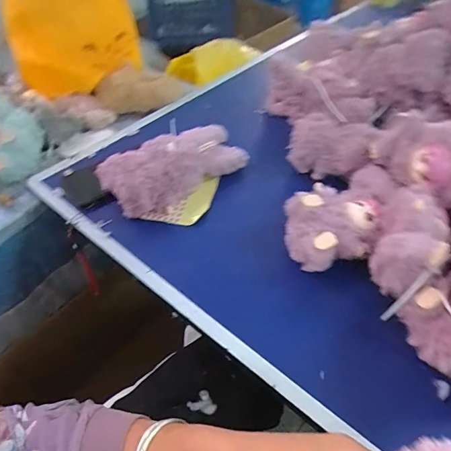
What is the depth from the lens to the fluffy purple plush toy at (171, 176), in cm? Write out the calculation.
Edge pixels: (103, 190), (225, 129)
Real size across the line of sight ≈ 21.5 cm
Apparent size = √((225 - 103)² + (190 - 129)²) = 136 px
Focal length ≈ 380 px
Depth = focal length · real size / apparent size = 380 · 21.5 / 136 = 60.1 cm
